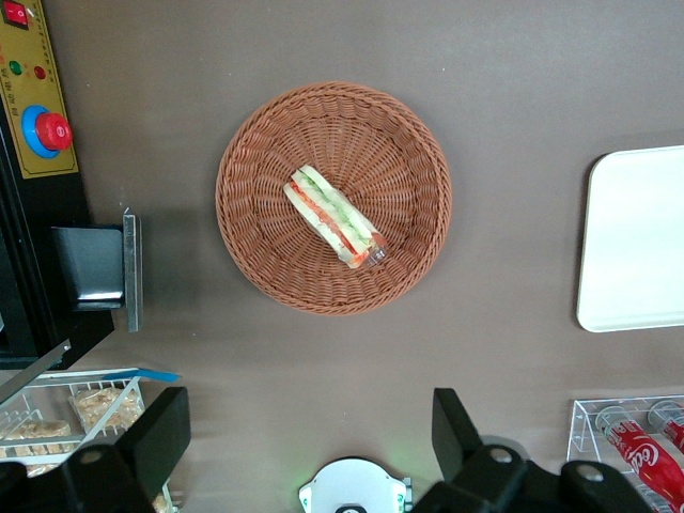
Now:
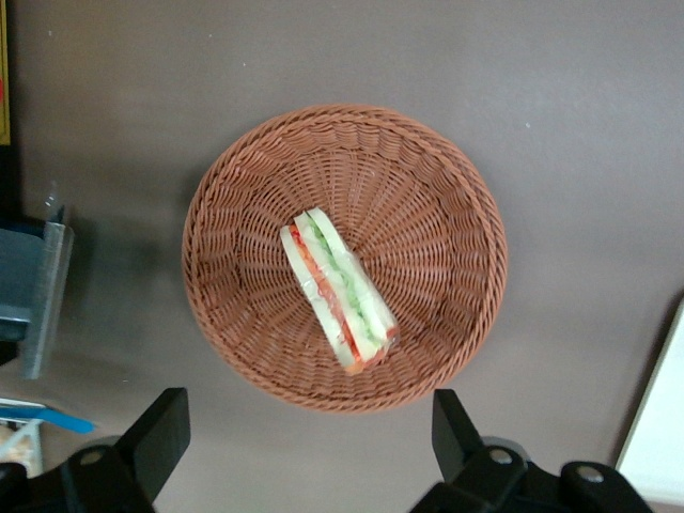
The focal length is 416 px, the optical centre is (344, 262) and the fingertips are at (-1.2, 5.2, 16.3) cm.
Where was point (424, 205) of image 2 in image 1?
[382, 145]
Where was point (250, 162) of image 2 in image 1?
[251, 143]
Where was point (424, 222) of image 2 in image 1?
[385, 158]
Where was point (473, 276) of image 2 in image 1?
[429, 188]
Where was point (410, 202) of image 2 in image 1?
[372, 145]
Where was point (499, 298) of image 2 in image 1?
[449, 198]
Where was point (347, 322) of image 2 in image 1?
[343, 233]
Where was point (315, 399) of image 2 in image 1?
[337, 306]
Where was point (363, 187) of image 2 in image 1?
[336, 142]
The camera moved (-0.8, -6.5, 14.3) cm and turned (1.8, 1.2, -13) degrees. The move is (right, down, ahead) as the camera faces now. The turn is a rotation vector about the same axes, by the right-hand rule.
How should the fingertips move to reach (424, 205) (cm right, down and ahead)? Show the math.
Same point in image 1: (382, 145)
Lens distortion: small
With the camera's turn undone = (382, 145) rotated by (-1.8, -1.2, 13) degrees = (397, 170)
Disparity in y = 170 - 205 = -35 px
Pixels from centre = 170 - 262 = -92 px
Depth = (focal length * move down - pixels from centre * move ahead) / disparity = (416 * (-6.5) - (-92) * 14.3) / (-35) = (-2704 - (-1315.6)) / (-35) = -1388.4 / (-35) = 39.7 cm
Right of the camera = (x - centre x) * depth / focal length = (424 - 344) * 39.7 / 416 = 7.6 cm
Down from the camera = (y - centre y) * depth / focal length = (205 - 262) * 39.7 / 416 = -5.4 cm
Offset = (right, down, depth) - fingertips = (7.6, -5.4, 39.7) - (-1.2, 5.2, 16.3) = (8.8, -10.6, 23.4) cm
Between the fingers? no
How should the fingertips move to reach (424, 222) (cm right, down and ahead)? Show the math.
Same point in image 1: (385, 158)
Lens distortion: small
With the camera's turn undone = (385, 158) rotated by (-1.8, -1.2, 13) degrees = (397, 183)
Disparity in y = 183 - 222 = -39 px
Pixels from centre = 183 - 262 = -79 px
Depth = (focal length * move down - pixels from centre * move ahead) / disparity = (416 * (-6.5) - (-79) * 14.3) / (-39) = (-2704 - (-1129.7)) / (-39) = -1574.3 / (-39) = 40.4 cm
Right of the camera = (x - centre x) * depth / focal length = (424 - 344) * 40.4 / 416 = 7.8 cm
Down from the camera = (y - centre y) * depth / focal length = (222 - 262) * 40.4 / 416 = -3.9 cm
Offset = (right, down, depth) - fingertips = (7.8, -3.9, 40.4) - (-1.2, 5.2, 16.3) = (9.0, -9.1, 24.1) cm
Between the fingers? no
